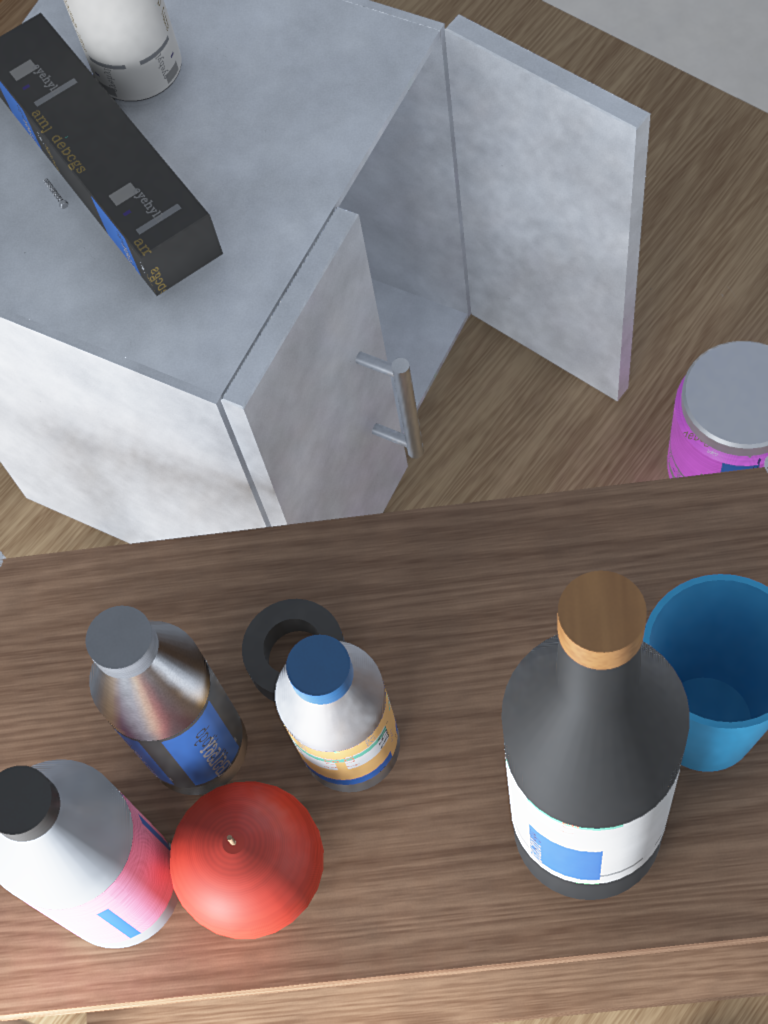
From the viewpoint of this photo, the spot at <753, 365> is 1029 millimeters away.
Looking at the box @ <104, 157> and the bottle @ <164, 700>, the camera sits closer to the bottle.
In this image, the depth of the spot at <739, 580> is roughly 726 millimeters.
The depth of the spot at <512, 447> is 1145 millimeters.
From the viewpoint of this photo, the spot at <110, 1019> is 982 millimeters away.
Along the camera's viewing axis, the spot at <602, 384> is 1144 millimeters out.
